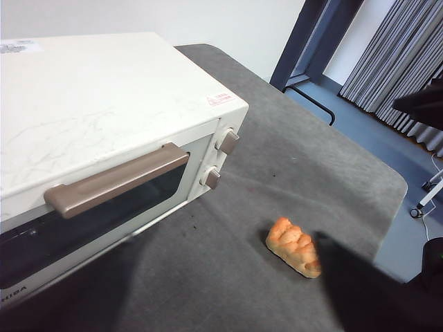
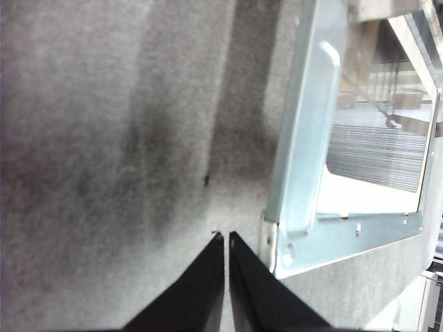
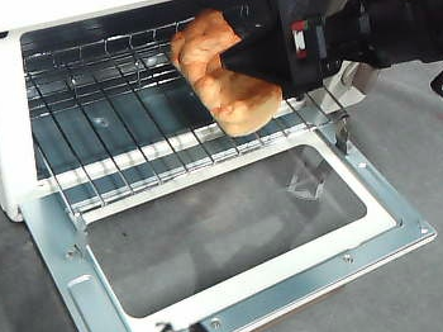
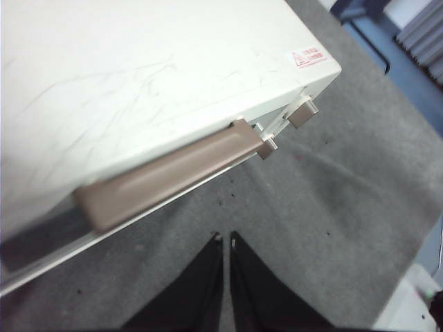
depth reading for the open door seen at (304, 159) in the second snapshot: 120 millimeters
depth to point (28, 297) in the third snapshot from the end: 94 millimeters
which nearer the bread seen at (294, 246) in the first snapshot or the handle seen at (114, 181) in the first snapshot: the handle
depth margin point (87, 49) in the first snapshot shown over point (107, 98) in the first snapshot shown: 61 millimeters
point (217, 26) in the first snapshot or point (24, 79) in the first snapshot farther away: point (217, 26) in the first snapshot
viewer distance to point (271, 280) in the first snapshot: 483 millimeters
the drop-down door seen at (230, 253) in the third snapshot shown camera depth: 473 millimeters
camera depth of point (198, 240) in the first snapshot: 489 millimeters
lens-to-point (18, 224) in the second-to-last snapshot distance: 454 millimeters
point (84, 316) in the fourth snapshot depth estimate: 302 millimeters
